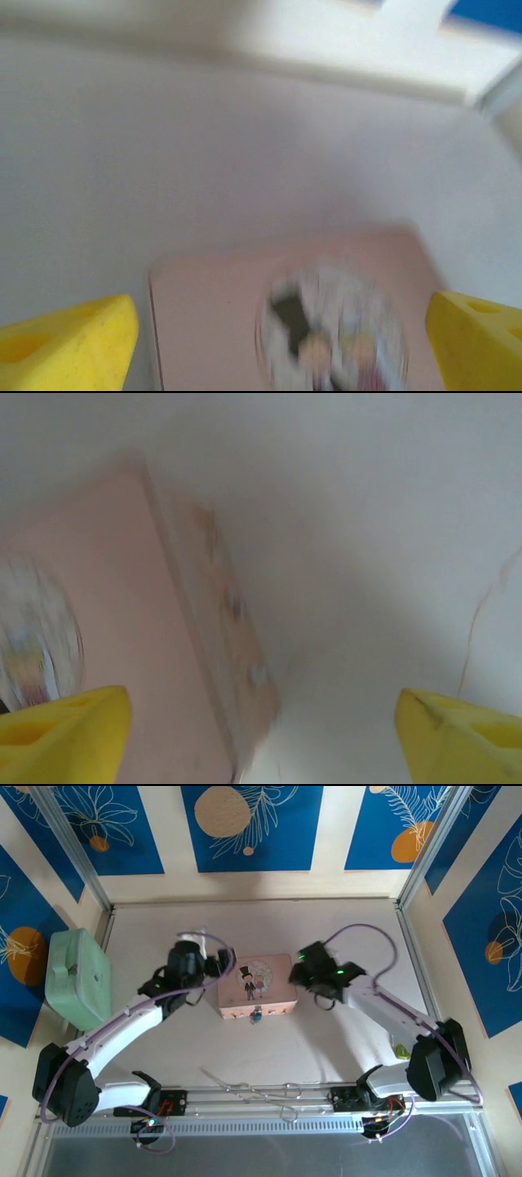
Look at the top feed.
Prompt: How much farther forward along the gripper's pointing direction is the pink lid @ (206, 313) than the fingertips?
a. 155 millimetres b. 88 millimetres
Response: b

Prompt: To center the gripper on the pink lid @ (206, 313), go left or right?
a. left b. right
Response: a

